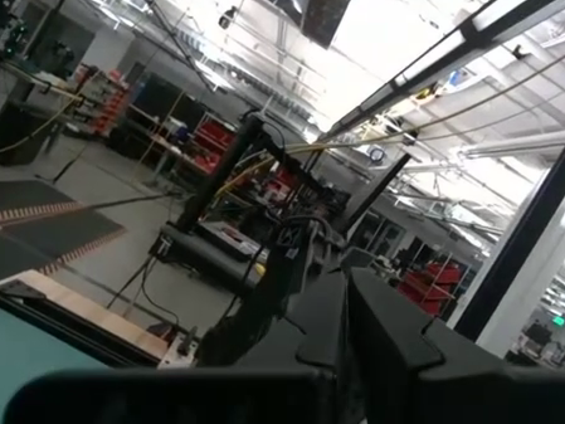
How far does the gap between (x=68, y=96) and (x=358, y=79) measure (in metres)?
3.187

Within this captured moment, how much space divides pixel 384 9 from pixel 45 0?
369.3cm

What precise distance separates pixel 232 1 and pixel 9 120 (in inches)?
105.83

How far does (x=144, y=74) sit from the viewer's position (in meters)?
5.140

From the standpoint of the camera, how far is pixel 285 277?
0.536 metres

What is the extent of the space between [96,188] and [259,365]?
5133 millimetres

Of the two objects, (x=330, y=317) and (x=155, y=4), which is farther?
(x=155, y=4)

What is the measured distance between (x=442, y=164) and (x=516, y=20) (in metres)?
3.245

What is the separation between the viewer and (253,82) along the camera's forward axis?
4982 mm

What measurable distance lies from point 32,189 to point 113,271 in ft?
4.222

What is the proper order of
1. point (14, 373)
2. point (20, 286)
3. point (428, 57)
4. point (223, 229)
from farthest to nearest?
point (428, 57) > point (223, 229) > point (20, 286) > point (14, 373)

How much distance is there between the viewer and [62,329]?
705 millimetres

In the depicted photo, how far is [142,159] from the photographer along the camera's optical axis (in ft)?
17.374

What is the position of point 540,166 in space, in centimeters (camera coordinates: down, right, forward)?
(-43.6, 248.2, 373.0)

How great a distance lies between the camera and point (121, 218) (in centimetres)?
431.4

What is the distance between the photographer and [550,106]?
305.5cm

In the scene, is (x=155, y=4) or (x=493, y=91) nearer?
(x=493, y=91)

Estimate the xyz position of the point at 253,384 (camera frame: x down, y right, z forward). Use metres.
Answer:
(0.015, -0.002, 0.035)

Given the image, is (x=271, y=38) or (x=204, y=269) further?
(x=271, y=38)

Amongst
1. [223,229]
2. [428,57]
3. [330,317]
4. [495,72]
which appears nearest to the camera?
[330,317]

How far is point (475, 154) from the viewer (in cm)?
416.6

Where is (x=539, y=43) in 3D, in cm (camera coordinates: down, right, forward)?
(-115.1, 175.2, 264.0)

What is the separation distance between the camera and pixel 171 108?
16.698ft
